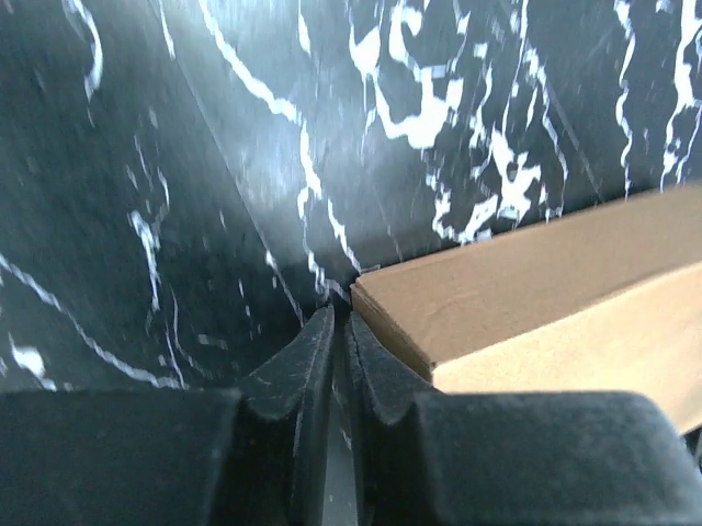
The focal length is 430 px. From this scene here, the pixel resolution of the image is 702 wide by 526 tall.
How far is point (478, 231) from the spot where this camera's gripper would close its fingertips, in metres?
0.065

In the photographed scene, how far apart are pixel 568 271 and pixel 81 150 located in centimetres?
14.4

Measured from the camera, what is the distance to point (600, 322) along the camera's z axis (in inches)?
4.98

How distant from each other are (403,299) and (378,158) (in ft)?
0.147

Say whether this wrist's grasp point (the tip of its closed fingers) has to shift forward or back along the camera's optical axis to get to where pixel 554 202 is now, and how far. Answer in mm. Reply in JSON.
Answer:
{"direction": "forward", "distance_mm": 29}

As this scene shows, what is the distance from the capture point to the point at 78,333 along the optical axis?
0.116 meters

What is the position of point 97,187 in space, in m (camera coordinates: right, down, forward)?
(-0.060, -0.019, 0.105)

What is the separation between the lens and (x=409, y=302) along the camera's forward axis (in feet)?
0.431

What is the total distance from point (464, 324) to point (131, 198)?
3.72 inches

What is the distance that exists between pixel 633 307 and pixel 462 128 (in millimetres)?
78

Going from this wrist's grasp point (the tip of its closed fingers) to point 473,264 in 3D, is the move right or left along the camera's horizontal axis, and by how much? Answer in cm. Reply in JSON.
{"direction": "right", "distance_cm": 4.7}

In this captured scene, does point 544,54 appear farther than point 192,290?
Yes

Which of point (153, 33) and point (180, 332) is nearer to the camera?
point (153, 33)

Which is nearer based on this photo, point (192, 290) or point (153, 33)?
point (153, 33)

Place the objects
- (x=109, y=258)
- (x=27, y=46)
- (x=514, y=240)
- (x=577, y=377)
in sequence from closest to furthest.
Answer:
(x=27, y=46) → (x=109, y=258) → (x=577, y=377) → (x=514, y=240)

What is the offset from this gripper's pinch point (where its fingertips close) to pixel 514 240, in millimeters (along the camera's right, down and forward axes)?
(67, -28, 13)

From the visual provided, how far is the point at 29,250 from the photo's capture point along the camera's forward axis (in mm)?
104

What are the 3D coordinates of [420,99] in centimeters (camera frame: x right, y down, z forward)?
(2.4, -5.2, 13.3)

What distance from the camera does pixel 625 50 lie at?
16.3 centimetres

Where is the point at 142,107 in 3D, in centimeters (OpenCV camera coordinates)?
(-4.8, -3.8, 10.2)

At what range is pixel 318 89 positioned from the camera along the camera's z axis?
0.390ft

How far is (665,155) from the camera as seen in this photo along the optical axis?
20.0 cm

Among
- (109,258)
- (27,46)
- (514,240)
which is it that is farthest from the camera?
(514,240)

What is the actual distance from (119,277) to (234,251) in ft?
0.103

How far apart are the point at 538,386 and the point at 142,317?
0.386 feet

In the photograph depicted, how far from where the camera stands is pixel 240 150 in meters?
0.116

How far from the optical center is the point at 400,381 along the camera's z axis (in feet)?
0.275
